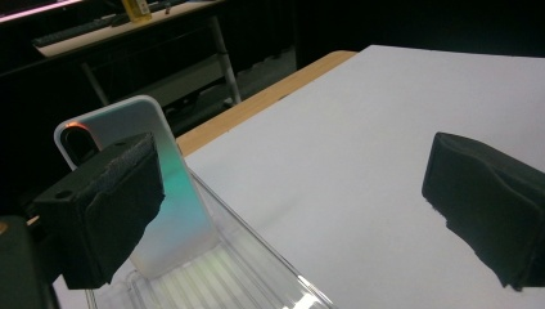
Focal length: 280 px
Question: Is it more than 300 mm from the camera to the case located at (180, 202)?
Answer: no

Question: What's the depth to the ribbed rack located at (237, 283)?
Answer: 230 mm

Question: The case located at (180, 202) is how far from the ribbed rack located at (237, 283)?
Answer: 82 mm

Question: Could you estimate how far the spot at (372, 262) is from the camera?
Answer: 225 mm

